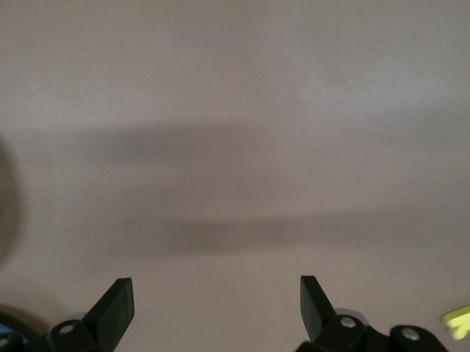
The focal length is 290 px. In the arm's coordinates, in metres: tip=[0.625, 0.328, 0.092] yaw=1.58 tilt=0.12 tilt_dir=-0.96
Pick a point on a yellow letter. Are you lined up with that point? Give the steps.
Yellow letter: pixel (457, 321)
Spot straight below the gripper: (233, 223)
Gap right in the picture: about 0.201 m
Gap up in the picture: about -0.089 m
Picture right, in the arm's axes = (cos(yaw), sin(yaw)) = (cos(1.58), sin(1.58)) = (-0.009, 1.000)
Picture up, in the arm's axes = (-sin(yaw), cos(yaw)) = (-1.000, -0.009)
Move = gap right * picture right + gap up * picture up = 0.201 * (-0.009, 1.000) + (-0.089) * (-1.000, -0.009) = (0.087, 0.202) m
Target = tip + move = (0.625, 0.328) + (0.087, 0.202) = (0.712, 0.530) m
Distance to move = sqrt(0.087^2 + 0.202^2) = 0.220 m
Lined up (within 0.02 m)? 0.220 >= 0.02, so no
